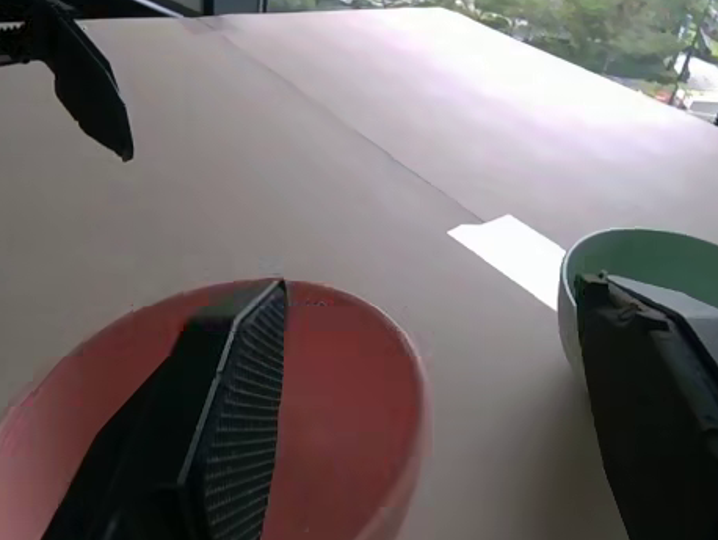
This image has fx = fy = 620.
further back: pixel (273,255) or pixel (0,49): pixel (273,255)
pixel (378,371) observed depth: 214 millimetres
farther of pixel (411,474) and pixel (615,306): pixel (411,474)
deeper of pixel (574,415) and pixel (588,346): pixel (574,415)
